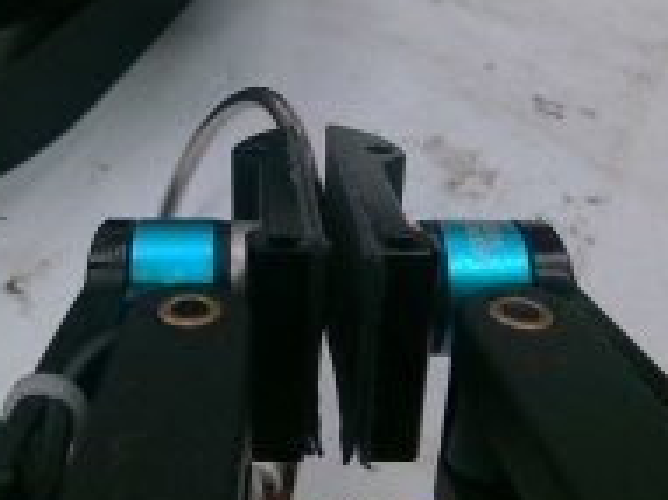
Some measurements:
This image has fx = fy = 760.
> How far from the camera would you say pixel x=131, y=396 is in cm? Format: JSON
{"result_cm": 6.2}
> How far from the camera would you say pixel x=75, y=120 is in cm? Format: JSON
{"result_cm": 21.3}
> How far from the camera would you say pixel x=424, y=365 is in cm? Format: JSON
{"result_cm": 8.9}
> How far from the camera would you say pixel x=1, y=330 is in cm? Format: JSON
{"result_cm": 18.1}
> How far from the camera would you say pixel x=589, y=110 is in cm? Format: JSON
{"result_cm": 20.3}
> How far from the camera would you say pixel x=82, y=330 is in cm? Format: JSON
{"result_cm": 7.9}
> Can you tell how far pixel x=257, y=319 is from the camera in cm? Format: JSON
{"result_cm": 8.6}
